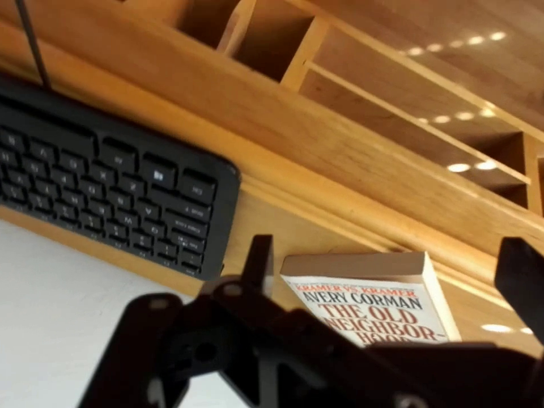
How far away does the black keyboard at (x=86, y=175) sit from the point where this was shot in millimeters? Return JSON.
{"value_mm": 279}
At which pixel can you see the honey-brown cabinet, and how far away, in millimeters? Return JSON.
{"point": [335, 153], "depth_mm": 287}
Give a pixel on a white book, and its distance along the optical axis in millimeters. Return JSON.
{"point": [375, 309], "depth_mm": 302}
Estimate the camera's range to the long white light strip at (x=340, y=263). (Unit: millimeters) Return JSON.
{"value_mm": null}
